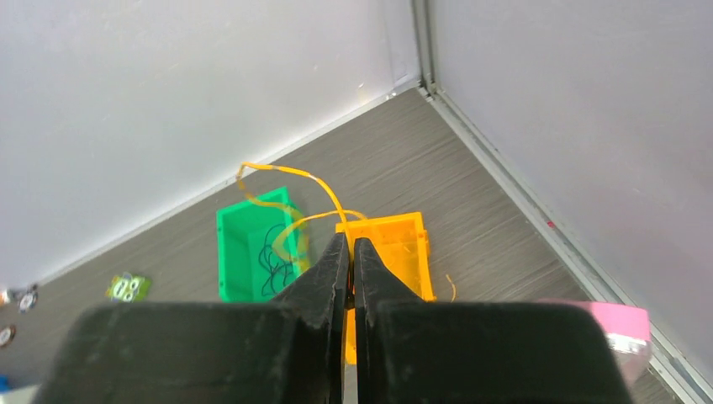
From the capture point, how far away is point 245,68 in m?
0.566

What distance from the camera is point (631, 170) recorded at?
0.365 metres

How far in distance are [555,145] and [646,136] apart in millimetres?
134

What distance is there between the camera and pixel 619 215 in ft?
1.368

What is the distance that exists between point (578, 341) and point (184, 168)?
0.714 m

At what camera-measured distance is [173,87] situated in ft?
1.771

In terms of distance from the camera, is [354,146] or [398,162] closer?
[398,162]

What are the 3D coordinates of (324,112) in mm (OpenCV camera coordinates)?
(-66, -173, 695)

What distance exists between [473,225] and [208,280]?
439mm

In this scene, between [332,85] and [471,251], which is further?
[332,85]

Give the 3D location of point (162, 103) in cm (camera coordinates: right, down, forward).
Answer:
(-30.0, -15.2, 55.2)

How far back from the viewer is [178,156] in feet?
2.075

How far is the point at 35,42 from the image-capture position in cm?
43.3

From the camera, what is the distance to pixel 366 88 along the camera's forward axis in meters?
0.695

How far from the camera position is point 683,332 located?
16.30 inches

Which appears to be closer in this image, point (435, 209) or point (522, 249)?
point (522, 249)

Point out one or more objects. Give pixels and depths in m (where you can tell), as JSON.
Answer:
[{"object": "black cable", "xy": [268, 254]}, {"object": "orange bin", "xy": [416, 252]}, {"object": "green bin", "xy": [225, 252], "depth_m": 0.536}, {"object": "yellow cable", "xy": [294, 171]}]

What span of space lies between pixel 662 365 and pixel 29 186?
0.905 metres
